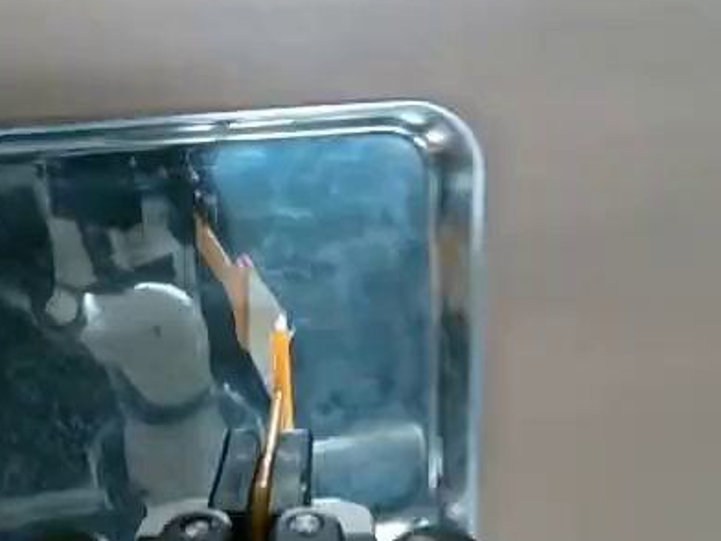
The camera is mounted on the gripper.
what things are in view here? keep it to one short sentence a shiny metal tray on a plain greyish-brown surface, a dark gripper, and a thin orange tool with a pale tip.
how far the tray @ (458, 247) from the surface at (523, 387)
Roughly is fine. About 7 centimeters.
Find the depth of the surface at (162, 315). Roughly is fine. About 26 centimeters.
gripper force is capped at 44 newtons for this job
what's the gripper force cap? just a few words 44 newtons
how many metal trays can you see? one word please one
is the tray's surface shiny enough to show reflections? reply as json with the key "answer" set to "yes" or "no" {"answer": "yes"}
As seen in the photo, which lies farther from the camera: the surface at (24, 80) or the tray @ (458, 247)? The tray @ (458, 247).
